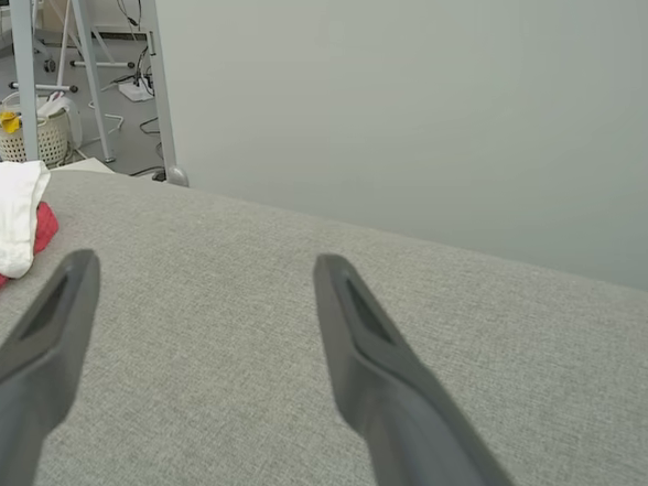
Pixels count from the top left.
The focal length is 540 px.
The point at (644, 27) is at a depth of 466 mm.
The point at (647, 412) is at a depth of 274 mm.
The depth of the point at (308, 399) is 264 mm.
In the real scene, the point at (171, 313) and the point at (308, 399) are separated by 99 mm, point to point.
